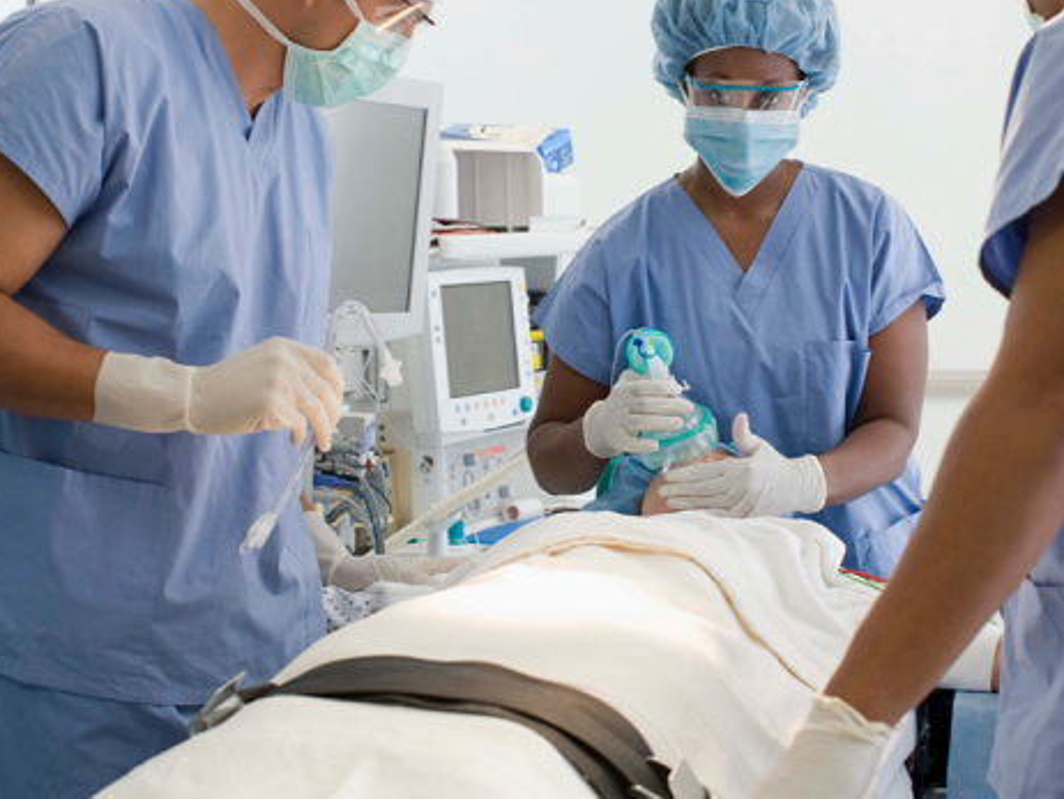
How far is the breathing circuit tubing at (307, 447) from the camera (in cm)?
125.0
